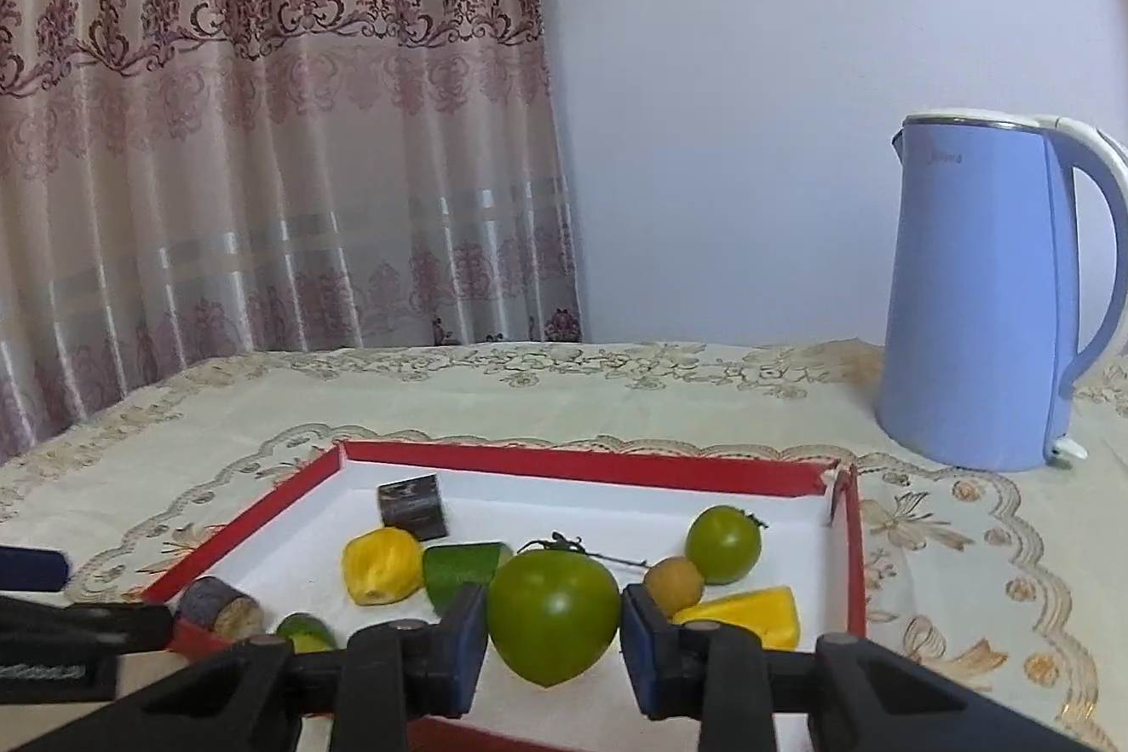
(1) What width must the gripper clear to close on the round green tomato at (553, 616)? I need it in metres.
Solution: 0.031 m
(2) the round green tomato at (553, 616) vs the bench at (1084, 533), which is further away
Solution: the bench
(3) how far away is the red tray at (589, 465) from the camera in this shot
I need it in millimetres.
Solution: 358 mm
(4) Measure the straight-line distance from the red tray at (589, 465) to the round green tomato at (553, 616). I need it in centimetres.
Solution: 22.9 cm
